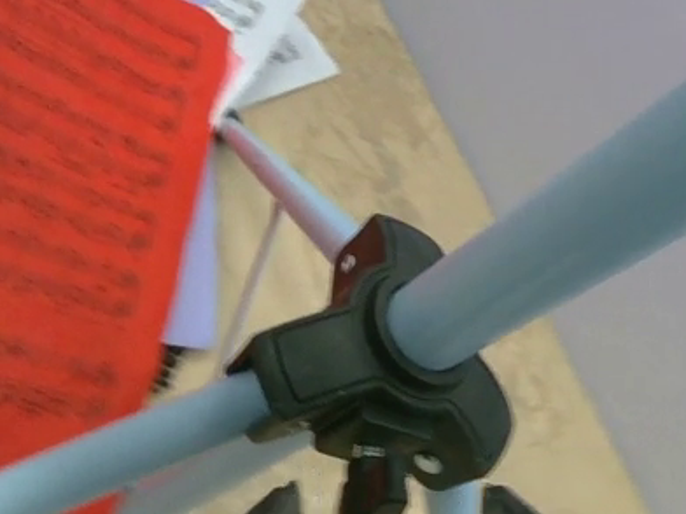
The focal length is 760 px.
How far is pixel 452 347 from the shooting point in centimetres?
14.4

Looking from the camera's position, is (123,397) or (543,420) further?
(543,420)

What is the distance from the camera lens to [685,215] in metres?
0.110

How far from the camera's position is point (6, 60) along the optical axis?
14.72 inches

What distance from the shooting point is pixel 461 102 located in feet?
1.928

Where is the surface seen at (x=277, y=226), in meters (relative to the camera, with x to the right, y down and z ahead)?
(-0.038, -0.018, 0.459)

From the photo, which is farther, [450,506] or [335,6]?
[335,6]

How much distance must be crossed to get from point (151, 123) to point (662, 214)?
0.340m

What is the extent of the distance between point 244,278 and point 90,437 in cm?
27.4

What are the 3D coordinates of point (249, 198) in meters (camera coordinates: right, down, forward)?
(-0.055, -0.034, 0.460)

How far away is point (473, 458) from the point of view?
0.157m

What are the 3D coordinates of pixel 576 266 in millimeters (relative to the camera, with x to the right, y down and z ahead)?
(38, 2, 123)

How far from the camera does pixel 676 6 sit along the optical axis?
0.455 m

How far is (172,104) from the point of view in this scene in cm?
42.4

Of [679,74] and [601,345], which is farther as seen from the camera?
[601,345]

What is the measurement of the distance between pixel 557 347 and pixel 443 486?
1.326 feet

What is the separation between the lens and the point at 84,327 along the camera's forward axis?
345mm

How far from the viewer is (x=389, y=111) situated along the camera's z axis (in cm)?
56.8

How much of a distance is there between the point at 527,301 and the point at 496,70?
0.459 meters

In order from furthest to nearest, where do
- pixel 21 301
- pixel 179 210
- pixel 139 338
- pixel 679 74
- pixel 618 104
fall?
pixel 618 104 → pixel 679 74 → pixel 179 210 → pixel 139 338 → pixel 21 301

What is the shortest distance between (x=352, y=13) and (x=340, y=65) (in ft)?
0.199

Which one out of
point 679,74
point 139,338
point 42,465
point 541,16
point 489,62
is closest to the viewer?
point 42,465

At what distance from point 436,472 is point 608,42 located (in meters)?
0.408
